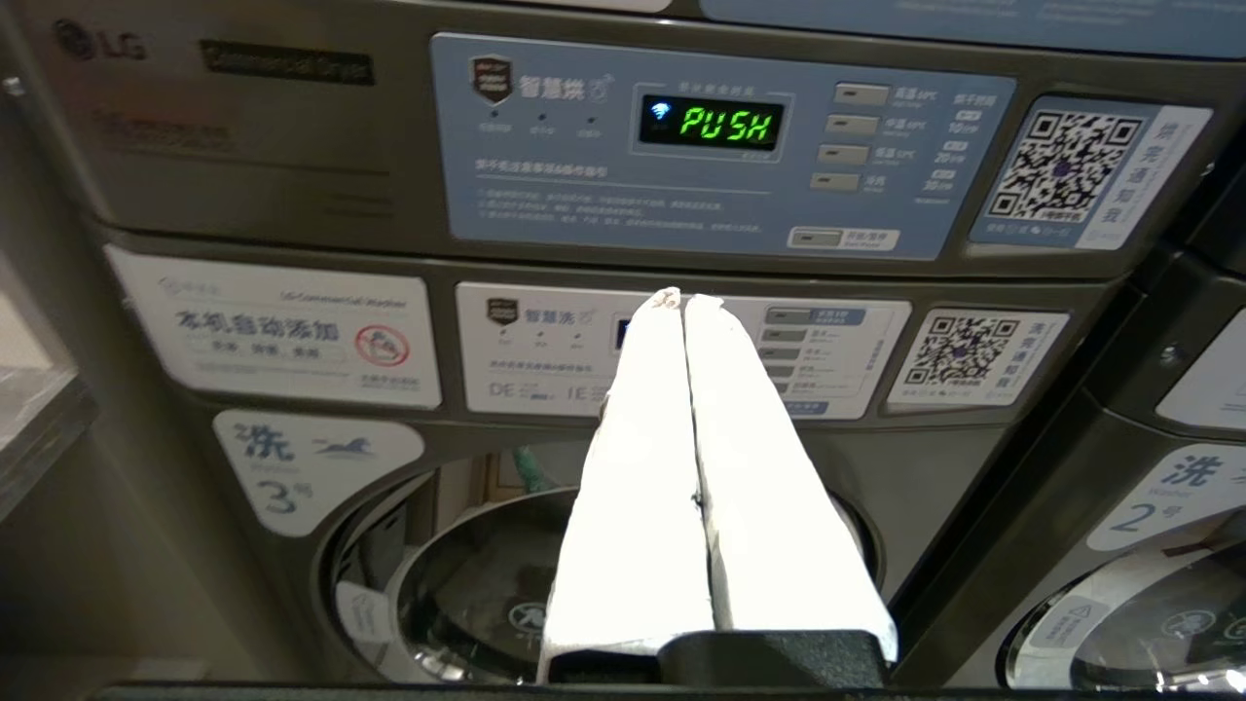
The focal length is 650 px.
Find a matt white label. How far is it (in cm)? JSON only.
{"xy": [278, 332], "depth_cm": 40.3}
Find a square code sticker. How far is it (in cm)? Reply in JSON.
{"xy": [979, 349], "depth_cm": 44.1}
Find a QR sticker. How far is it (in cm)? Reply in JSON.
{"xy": [1075, 144], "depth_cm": 34.6}
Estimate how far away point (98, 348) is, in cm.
44.9
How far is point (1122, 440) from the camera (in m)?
0.526
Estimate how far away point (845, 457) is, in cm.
50.0
